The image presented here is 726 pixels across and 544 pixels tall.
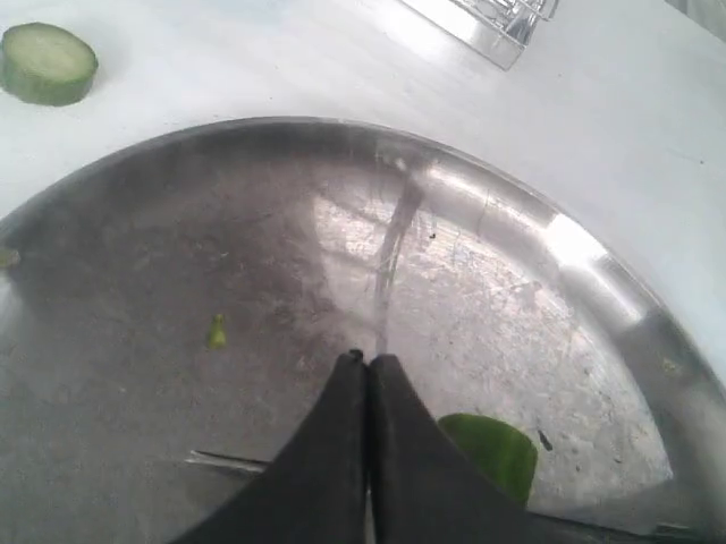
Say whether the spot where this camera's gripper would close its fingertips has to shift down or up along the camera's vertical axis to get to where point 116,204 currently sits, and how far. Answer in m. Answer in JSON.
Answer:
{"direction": "up", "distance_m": 0.044}

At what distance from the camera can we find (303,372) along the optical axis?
16.5 cm

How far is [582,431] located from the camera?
0.626 feet

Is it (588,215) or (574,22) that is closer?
(588,215)

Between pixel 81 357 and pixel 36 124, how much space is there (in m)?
0.08

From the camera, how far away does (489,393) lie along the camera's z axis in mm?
186

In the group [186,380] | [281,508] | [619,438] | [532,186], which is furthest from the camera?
[532,186]

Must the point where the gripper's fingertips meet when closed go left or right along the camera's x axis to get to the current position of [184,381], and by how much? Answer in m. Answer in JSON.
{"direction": "left", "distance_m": 0.049}

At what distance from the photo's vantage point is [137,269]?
0.16m

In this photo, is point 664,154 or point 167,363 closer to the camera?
point 167,363

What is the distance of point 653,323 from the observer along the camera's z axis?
0.22 m

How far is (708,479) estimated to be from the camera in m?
0.19

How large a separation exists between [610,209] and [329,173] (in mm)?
155

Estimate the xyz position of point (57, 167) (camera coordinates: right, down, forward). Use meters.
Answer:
(-0.092, -0.024, 0.171)

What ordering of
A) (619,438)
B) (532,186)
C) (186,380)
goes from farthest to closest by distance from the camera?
(532,186), (619,438), (186,380)

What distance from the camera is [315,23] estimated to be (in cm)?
26.9

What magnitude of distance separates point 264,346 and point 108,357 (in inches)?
1.64

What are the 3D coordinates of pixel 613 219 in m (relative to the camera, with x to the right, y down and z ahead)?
(0.123, -0.013, 0.274)

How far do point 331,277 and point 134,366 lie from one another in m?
0.07

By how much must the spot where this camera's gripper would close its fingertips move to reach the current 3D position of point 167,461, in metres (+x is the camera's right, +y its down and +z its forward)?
(-0.049, 0.021, 0.019)

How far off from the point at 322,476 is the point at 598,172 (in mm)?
264

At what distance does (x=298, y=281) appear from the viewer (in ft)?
0.59

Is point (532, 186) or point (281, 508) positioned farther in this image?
point (532, 186)

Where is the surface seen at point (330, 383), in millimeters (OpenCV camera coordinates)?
(-5, 25, 100)

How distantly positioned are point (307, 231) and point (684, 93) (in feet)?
1.10

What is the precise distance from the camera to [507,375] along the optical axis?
0.632 feet

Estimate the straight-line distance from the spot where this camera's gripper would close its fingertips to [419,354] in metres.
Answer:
0.07
